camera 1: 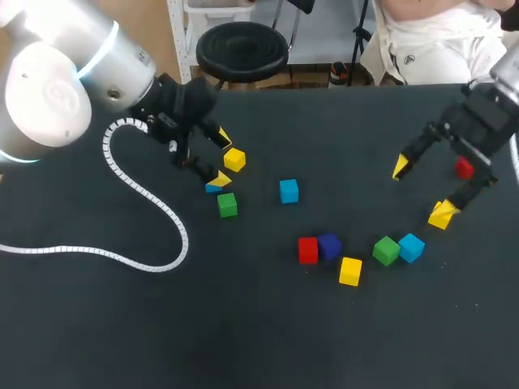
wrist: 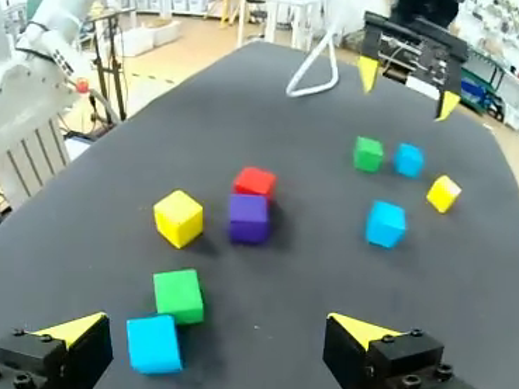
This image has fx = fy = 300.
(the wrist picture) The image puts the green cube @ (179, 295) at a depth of 19.1 centimeters.
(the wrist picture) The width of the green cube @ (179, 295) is 3.2 centimeters.
